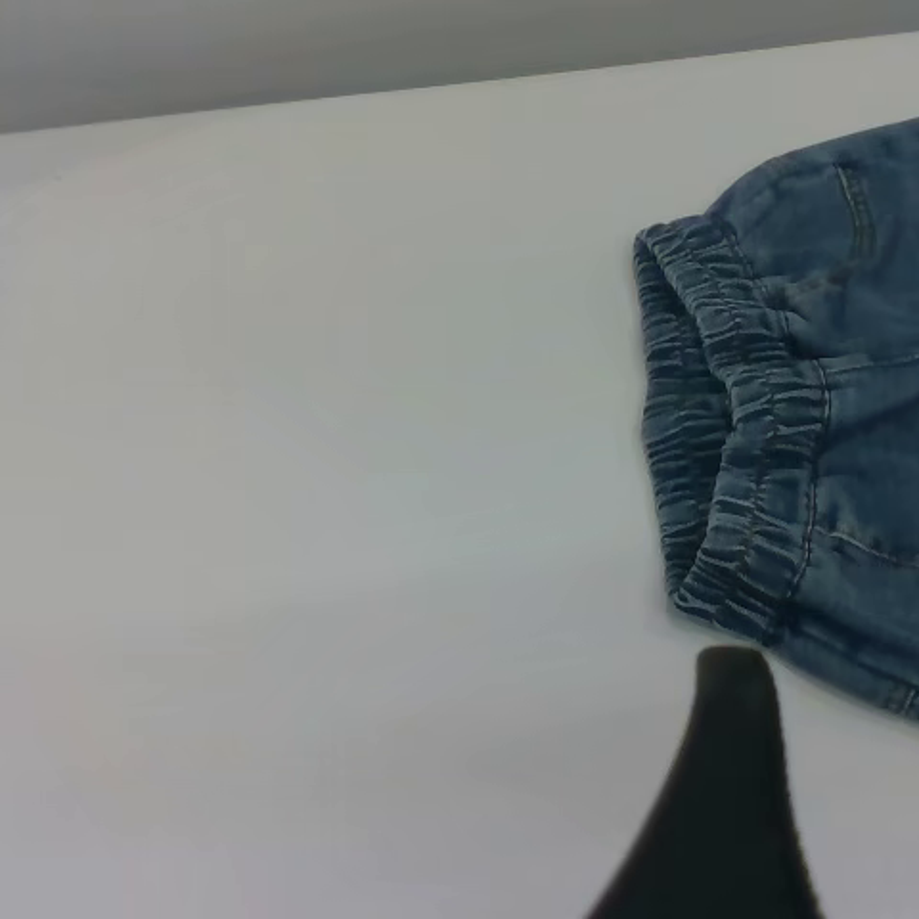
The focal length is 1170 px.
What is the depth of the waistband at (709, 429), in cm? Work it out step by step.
Real size ~ 8.4 cm
Endpoints: (643, 433), (825, 423)
Apparent size = sqrt((825 - 643)**2 + (433 - 423)**2) = 182 px
Depth = focal length * real size / apparent size = 1170 * 8.4 / 182 = 54.0 cm
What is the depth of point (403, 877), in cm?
43.1
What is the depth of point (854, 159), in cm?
65.5
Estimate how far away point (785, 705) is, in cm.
46.6
